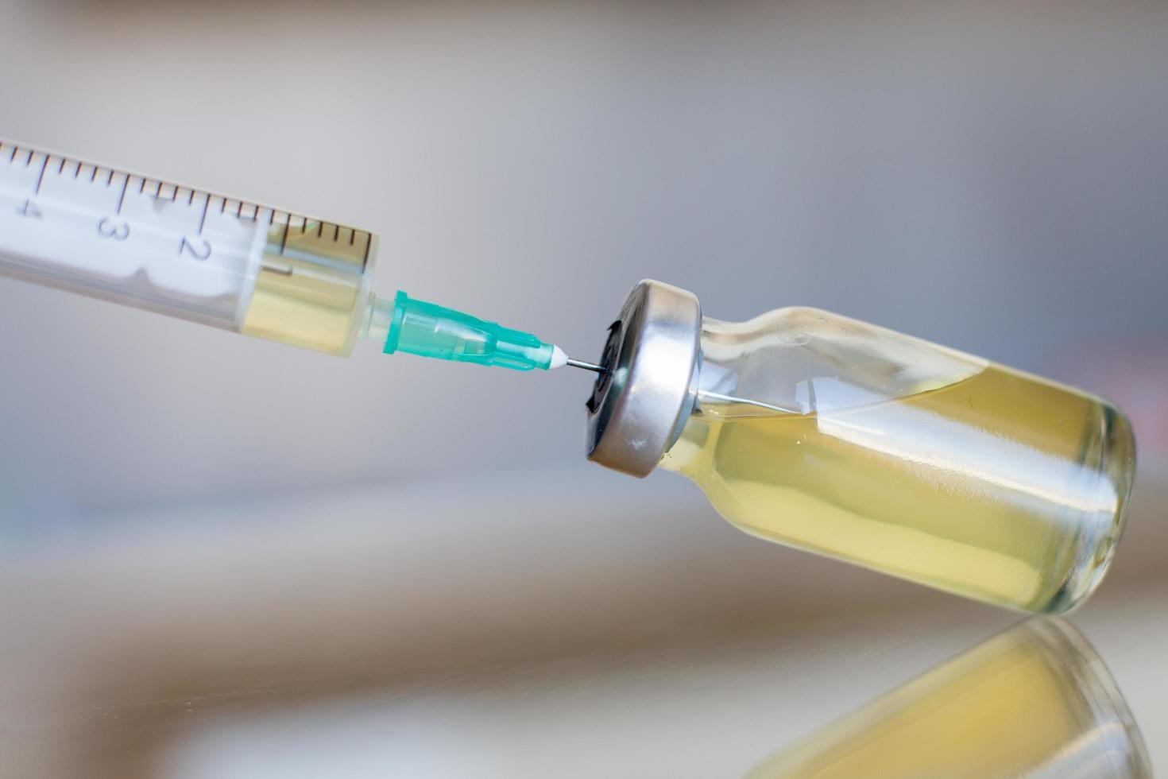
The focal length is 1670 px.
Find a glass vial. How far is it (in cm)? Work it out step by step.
Location: (869, 445)
Opposite edges: (608, 366), (1121, 525)
Apparent span = √((1121 − 608)² + (525 − 366)²) = 537 px
Physical span ≈ 5.9 cm
Distance = focal length × physical span / apparent span = 1670 × 5.9 / 537 = 18.3 cm
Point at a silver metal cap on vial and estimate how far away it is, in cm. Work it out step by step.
Location: (643, 378)
Opposite edges: (618, 470), (670, 285)
Apparent span = √((670 − 618)² + (470 − 285)²) = 192 px
Physical span ≈ 2.0 cm
Distance = focal length × physical span / apparent span = 1670 × 2.0 / 192 = 17.4 cm
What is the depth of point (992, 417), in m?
0.185
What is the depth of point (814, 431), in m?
0.182
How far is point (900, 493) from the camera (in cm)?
18.3
